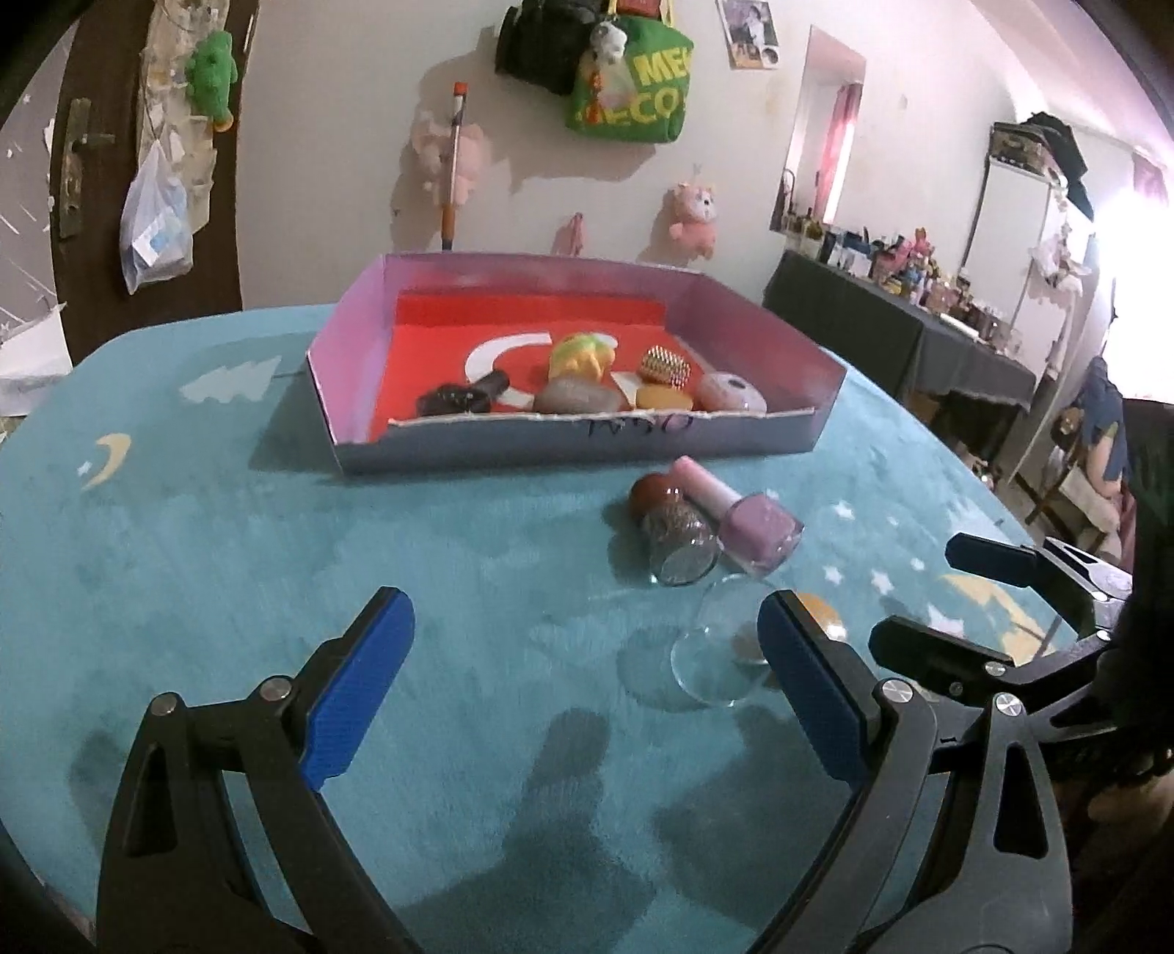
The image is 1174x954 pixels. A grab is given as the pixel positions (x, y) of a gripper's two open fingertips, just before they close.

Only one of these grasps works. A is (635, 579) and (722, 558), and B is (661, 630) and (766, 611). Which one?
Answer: A

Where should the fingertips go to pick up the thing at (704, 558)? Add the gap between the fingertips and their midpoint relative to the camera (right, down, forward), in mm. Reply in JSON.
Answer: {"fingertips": [[605, 569], [730, 543]], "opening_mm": 65, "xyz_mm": [40, 39, 196]}

